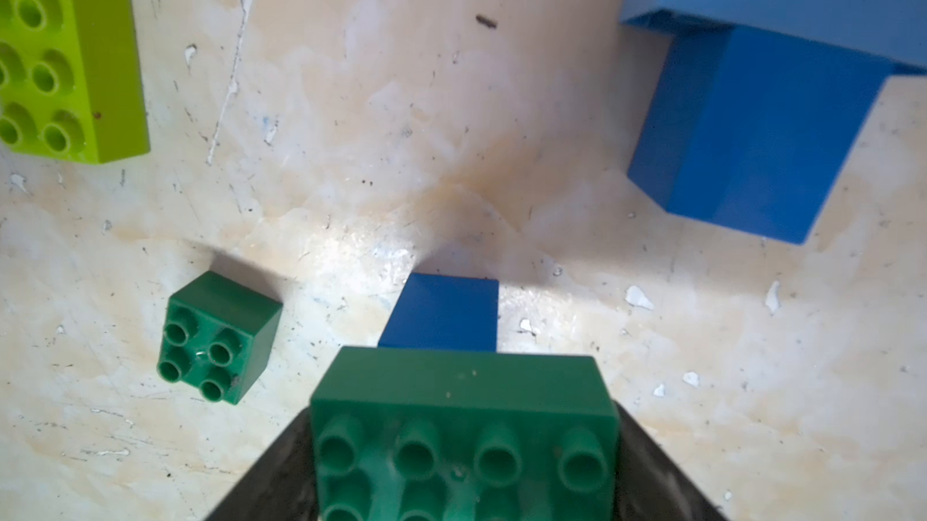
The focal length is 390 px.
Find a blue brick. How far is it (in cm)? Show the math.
Pixel: (445, 309)
Opposite edges: (394, 309), (497, 315)
Span in pixels = √((497 - 394)² + (315 - 309)²) = 103 px
True span ≈ 3.1 cm
Depth = focal length × true span / span in pixels = 390 × 3.1 / 103 = 11.7 cm
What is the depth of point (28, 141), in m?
0.118
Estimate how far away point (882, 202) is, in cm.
11.3
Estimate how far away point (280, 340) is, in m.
0.154
